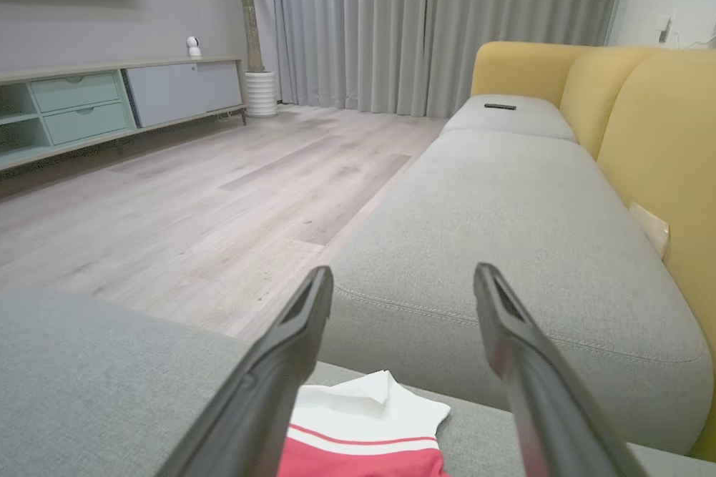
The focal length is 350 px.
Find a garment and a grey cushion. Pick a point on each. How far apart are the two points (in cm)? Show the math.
Garment: at (364, 424), depth ≈ 28.7 cm
Grey cushion: at (503, 200), depth ≈ 72.1 cm
Difference across the image ≈ 34.5 cm
Depth difference = 72.1 − 28.7 = 43.4 cm
Straight-line distance = √(difference across the image² + depth difference²) = √(34.5² + 43.4²) = 55.4 cm
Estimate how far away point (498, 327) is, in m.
0.082
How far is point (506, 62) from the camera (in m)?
2.341
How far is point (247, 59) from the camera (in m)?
3.043
